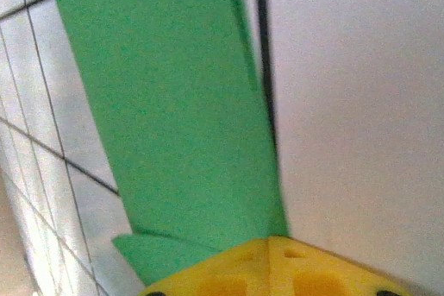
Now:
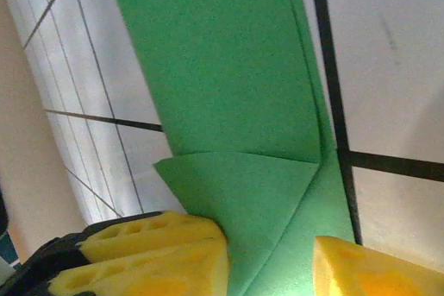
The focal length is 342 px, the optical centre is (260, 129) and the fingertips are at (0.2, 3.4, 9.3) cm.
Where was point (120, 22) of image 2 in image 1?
[78, 83]
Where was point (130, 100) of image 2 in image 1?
[83, 147]
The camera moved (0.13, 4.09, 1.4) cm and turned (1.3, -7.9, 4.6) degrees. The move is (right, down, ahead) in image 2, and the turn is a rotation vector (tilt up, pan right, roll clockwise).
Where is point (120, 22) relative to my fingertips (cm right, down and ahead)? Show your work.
In image 1: (78, 83)
Lens distortion: small
With the camera's turn undone = (78, 83) rotated by (-1.3, 7.9, -4.6) degrees = (132, 105)
Parallax in y = 105 - 22 = 83 px
Pixels from centre = 105 - 129 = -24 px
Depth = (focal length * move down - pixels from centre * move ahead) / parallax = (342 * 4.09 - (-24) * 1.4) / 83 = (1398.78 - (-33.6)) / 83 = 1432.38 / 83 = 17.3 cm
Right of the camera = (x - centre x) * depth / focal length = (120 - 260) * 17.3 / 342 = -7.1 cm
Down from the camera = (y - centre y) * depth / focal length = (22 - 129) * 17.3 / 342 = -5.4 cm
From the fingertips = (right, down, depth) - fingertips = (-7.1, -5.4, 17.3) - (0.2, 3.4, 9.3) = (-7.3, -8.8, 8.0) cm
Would the fingertips close on that exact spot? no
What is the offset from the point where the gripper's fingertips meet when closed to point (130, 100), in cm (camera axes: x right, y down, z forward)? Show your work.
In image 1: (83, 147)
Lens distortion: small
With the camera's turn undone = (83, 147) rotated by (-1.3, 7.9, -4.6) degrees = (141, 165)
Parallax in y = 165 - 100 = 65 px
Pixels from centre = 165 - 129 = 36 px
Depth = (focal length * move down - pixels from centre * move ahead) / parallax = (342 * 4.09 - 36 * 1.4) / 65 = (1398.78 - 50.4) / 65 = 1348.38 / 65 = 20.7 cm
Right of the camera = (x - centre x) * depth / focal length = (130 - 260) * 20.7 / 342 = -7.9 cm
Down from the camera = (y - centre y) * depth / focal length = (100 - 129) * 20.7 / 342 = -1.8 cm
From the fingertips = (right, down, depth) - fingertips = (-7.9, -1.8, 20.7) - (0.2, 3.4, 9.3) = (-8.1, -5.2, 11.4) cm
Would the fingertips close on that exact spot? no
